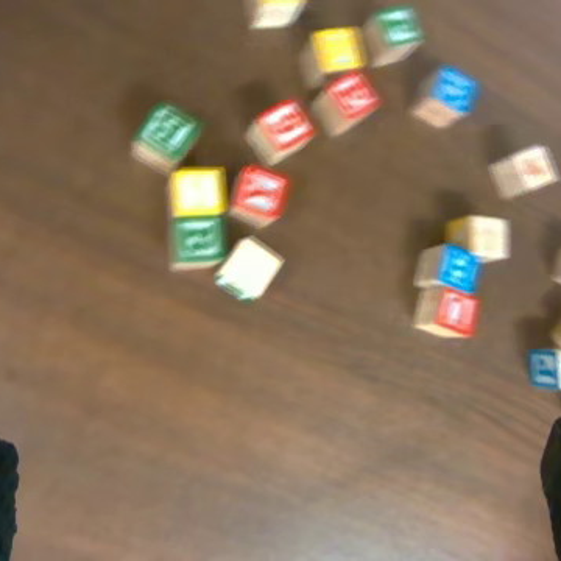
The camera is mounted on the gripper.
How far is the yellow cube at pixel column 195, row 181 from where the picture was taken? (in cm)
33.1 centimetres

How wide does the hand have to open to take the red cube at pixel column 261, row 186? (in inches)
1.4 inches

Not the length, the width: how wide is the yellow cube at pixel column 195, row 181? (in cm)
3.5 centimetres

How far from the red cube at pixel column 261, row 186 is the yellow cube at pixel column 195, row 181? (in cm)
4.4 centimetres

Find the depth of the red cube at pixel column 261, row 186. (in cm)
34.1 centimetres

